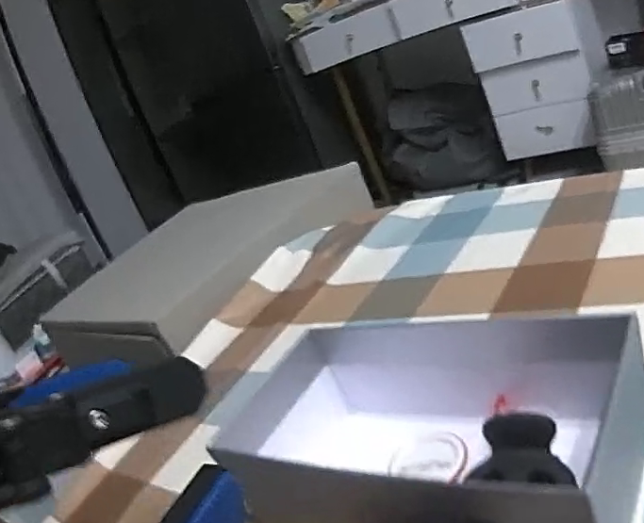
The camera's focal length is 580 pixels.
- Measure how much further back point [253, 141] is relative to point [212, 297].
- 5.5 feet
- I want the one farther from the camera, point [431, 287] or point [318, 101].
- Point [318, 101]
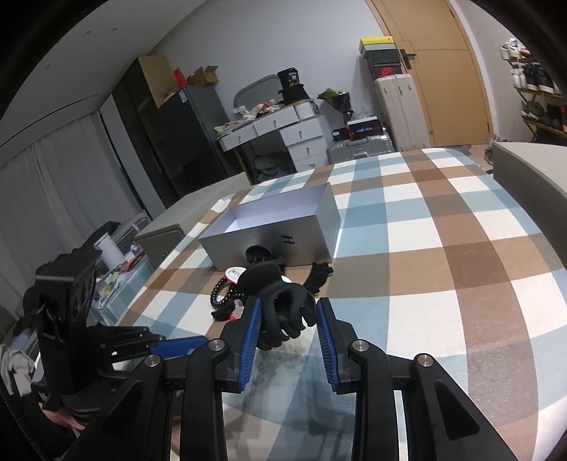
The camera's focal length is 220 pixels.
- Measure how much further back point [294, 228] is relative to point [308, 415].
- 0.4 feet
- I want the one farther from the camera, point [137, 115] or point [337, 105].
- Point [137, 115]
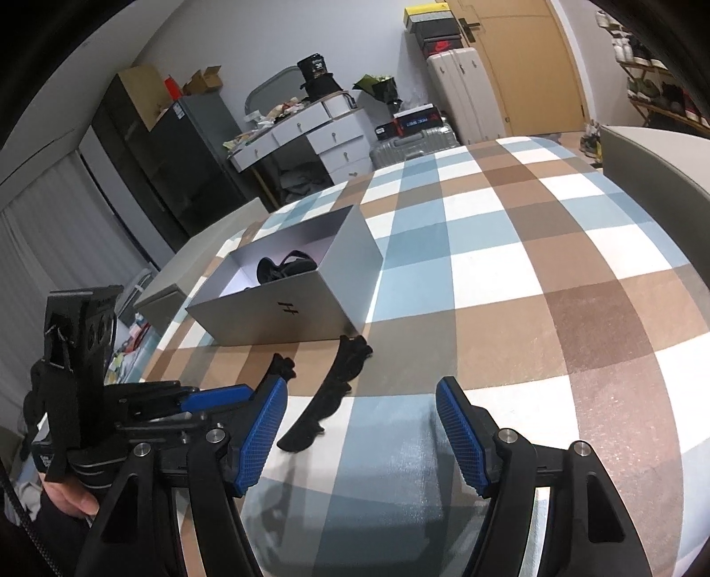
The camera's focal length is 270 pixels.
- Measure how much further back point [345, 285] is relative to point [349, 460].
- 0.2 feet
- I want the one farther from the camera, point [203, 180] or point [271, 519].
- Point [203, 180]
